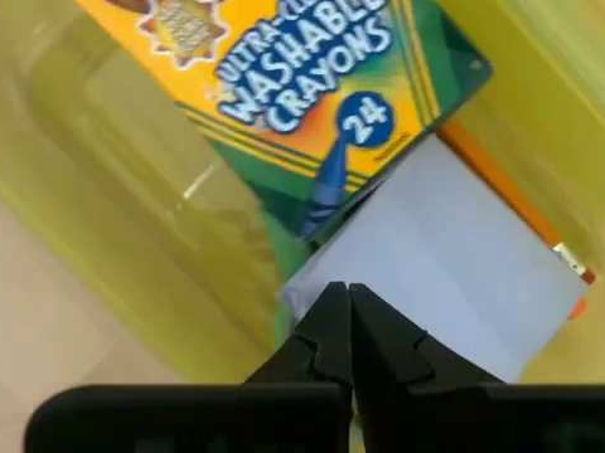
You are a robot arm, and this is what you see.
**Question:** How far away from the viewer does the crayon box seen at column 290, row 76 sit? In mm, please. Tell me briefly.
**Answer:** The depth is 109 mm.

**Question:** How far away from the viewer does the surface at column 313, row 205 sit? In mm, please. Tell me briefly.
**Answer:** The depth is 110 mm.

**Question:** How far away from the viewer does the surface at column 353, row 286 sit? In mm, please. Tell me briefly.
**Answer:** The depth is 105 mm.

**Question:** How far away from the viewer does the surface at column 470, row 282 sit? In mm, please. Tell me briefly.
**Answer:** The depth is 129 mm.

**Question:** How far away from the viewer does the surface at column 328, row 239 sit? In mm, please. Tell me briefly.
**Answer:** The depth is 131 mm.

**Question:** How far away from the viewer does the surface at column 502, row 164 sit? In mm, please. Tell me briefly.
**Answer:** The depth is 139 mm.

